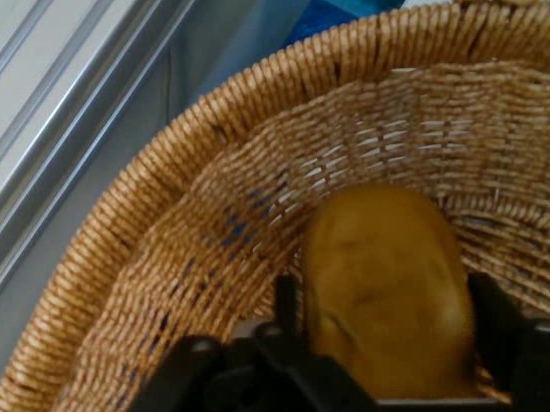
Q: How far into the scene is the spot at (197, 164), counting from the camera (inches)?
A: Approximately 7.5 in.
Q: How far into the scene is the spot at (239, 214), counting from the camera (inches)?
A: Approximately 8.5 in.
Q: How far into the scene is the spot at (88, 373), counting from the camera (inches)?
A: Approximately 7.9 in.
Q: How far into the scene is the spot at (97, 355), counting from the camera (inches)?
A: Approximately 7.9 in.
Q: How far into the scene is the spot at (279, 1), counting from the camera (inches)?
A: Approximately 25.0 in.
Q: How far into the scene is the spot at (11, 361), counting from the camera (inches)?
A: Approximately 6.9 in.
